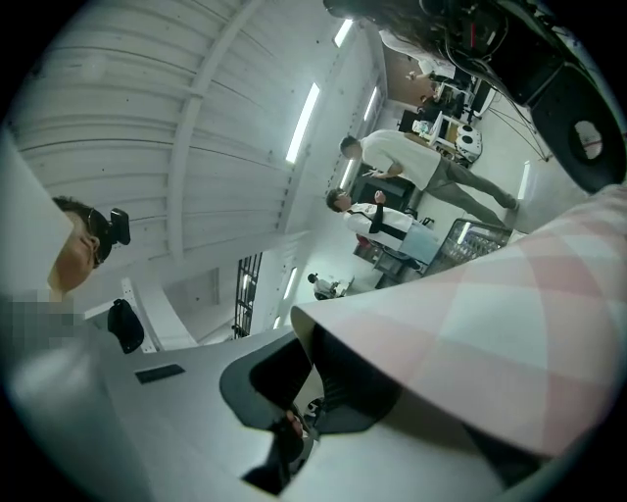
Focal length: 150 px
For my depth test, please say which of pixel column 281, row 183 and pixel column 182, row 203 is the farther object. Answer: pixel column 281, row 183
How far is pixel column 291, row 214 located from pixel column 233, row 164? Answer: 1.6 m
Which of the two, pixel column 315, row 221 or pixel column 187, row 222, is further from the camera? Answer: pixel column 315, row 221
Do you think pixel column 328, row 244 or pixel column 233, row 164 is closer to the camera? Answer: pixel column 233, row 164
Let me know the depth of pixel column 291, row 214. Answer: 3.1 m
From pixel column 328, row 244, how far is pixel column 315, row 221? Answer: 0.7 m
